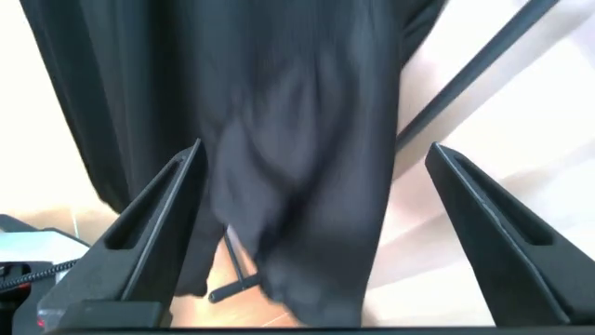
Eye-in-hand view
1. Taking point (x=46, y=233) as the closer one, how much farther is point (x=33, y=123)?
Point (x=33, y=123) is 12.8 inches farther back.
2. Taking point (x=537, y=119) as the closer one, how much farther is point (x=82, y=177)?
About 21.2 inches further away.
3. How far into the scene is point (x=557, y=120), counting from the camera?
About 18.9 inches from the camera.
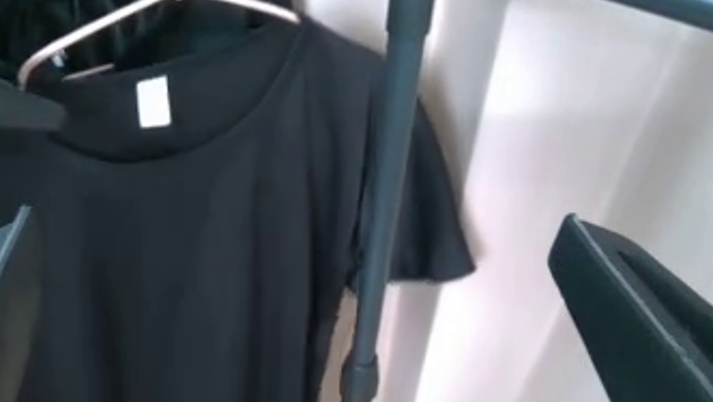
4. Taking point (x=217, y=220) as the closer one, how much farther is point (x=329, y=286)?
Point (x=329, y=286) is 4.2 inches farther back.
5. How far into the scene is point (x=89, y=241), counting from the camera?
About 19.3 inches from the camera.
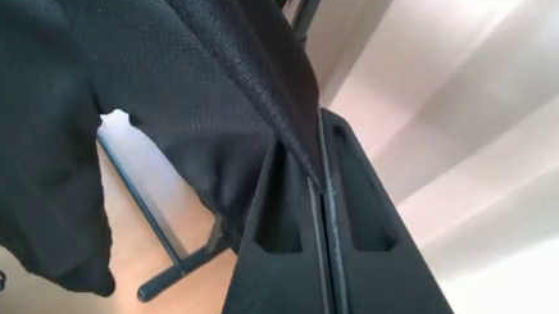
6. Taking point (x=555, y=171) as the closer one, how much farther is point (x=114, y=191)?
Point (x=114, y=191) is 21.7 inches farther back.
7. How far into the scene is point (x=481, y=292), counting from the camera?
About 29.9 inches from the camera.
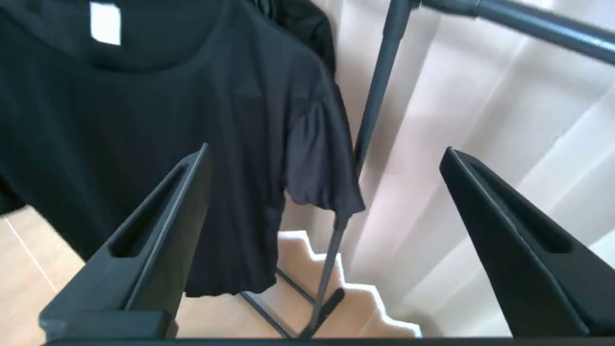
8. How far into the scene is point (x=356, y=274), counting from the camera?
About 47.6 inches from the camera.
